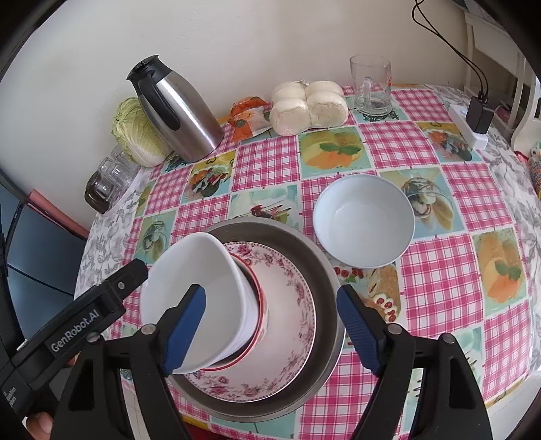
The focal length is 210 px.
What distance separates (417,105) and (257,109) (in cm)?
37.4

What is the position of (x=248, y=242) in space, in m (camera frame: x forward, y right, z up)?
(0.235, -0.024, -0.011)

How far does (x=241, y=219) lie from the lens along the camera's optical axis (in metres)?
0.252

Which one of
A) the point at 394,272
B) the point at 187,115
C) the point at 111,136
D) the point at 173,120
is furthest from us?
the point at 111,136

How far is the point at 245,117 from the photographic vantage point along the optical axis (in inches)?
15.26

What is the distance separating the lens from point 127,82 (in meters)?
0.382

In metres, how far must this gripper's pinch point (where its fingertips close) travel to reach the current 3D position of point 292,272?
0.082

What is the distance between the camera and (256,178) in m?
0.354

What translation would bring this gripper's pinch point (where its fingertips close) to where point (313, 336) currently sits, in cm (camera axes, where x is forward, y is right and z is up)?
(3.8, 3.9, -5.7)

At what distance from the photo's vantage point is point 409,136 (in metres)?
0.283

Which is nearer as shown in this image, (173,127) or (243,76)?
(173,127)

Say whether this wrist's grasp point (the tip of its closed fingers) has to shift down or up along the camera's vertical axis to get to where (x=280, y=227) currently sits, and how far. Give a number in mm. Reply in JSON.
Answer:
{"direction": "up", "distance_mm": 42}

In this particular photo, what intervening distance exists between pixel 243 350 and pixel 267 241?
122 millimetres

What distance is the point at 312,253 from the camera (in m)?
0.205

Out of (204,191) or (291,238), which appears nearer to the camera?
(291,238)

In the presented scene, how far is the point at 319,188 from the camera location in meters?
0.305

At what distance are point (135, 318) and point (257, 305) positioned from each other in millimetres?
316

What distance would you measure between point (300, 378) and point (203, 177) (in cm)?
39.5

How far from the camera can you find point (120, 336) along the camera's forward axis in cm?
31.3

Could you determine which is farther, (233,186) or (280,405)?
(233,186)

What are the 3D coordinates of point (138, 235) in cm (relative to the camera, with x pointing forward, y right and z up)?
(41.4, -30.5, -0.6)

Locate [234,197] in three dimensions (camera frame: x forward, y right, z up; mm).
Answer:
(352, -61, 61)

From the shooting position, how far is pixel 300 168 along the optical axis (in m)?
0.332

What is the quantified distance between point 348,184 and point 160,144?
0.471 metres

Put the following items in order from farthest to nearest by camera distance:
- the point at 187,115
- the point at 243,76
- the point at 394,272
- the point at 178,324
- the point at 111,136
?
the point at 111,136 > the point at 243,76 > the point at 187,115 > the point at 394,272 > the point at 178,324

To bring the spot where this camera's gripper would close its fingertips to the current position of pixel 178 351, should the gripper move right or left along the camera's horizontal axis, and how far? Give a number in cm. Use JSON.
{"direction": "left", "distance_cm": 3.8}

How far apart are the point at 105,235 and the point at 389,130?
776 millimetres
